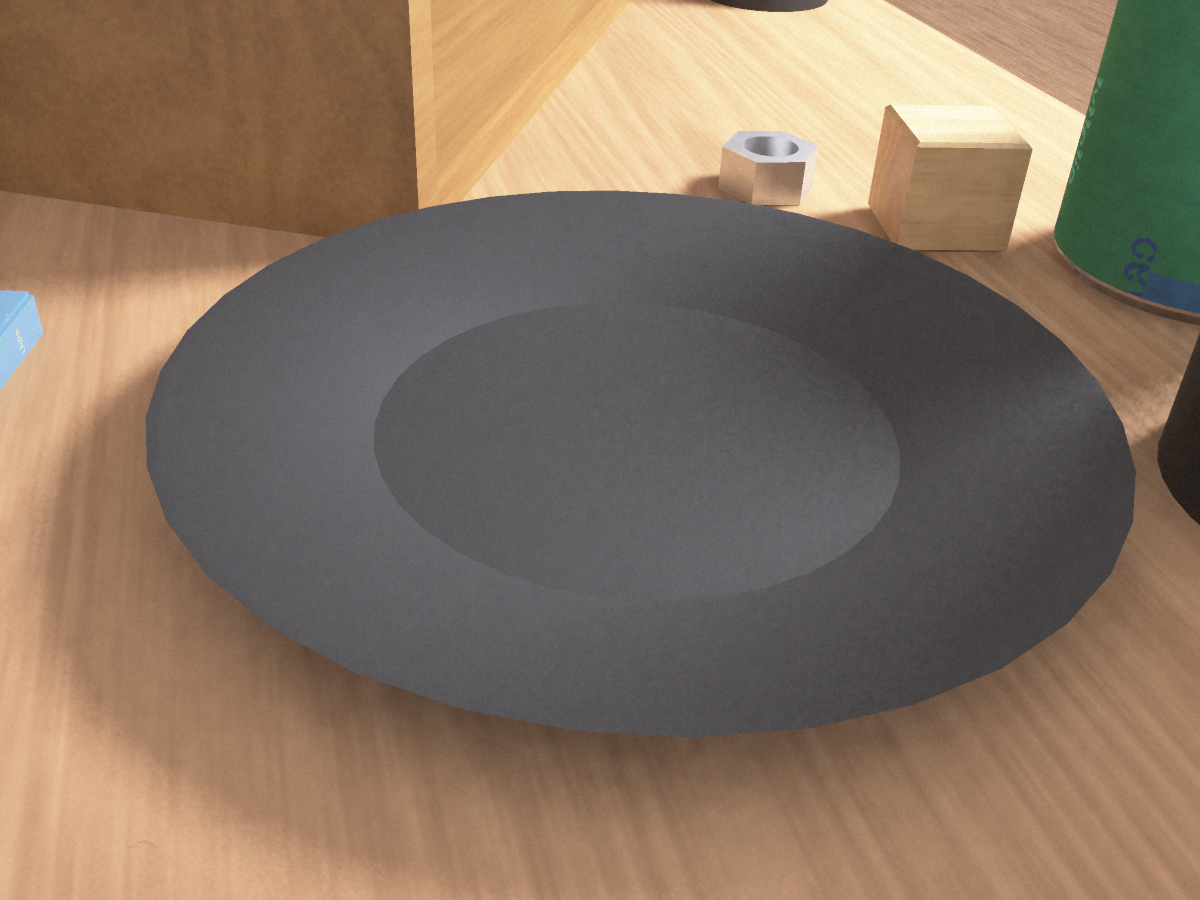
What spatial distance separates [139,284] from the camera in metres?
0.299

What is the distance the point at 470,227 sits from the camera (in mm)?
301

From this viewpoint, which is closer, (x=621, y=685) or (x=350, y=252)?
(x=621, y=685)

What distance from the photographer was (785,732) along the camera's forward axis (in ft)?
0.611

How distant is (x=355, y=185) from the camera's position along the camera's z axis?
314 millimetres

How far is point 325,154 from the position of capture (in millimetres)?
311

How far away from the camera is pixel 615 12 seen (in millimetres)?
514

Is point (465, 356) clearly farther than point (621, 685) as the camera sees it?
Yes

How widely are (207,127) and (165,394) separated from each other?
0.116 meters

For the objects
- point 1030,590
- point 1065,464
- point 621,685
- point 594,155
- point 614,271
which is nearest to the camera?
point 621,685

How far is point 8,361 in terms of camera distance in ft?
0.853

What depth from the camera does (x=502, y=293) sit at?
288mm

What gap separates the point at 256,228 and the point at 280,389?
104mm

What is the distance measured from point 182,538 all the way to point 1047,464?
15.7 cm

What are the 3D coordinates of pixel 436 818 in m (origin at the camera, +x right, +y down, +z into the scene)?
(-0.023, 0.053, 0.170)

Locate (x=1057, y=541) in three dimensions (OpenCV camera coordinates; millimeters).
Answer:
(79, 16, 205)

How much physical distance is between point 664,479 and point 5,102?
0.221m
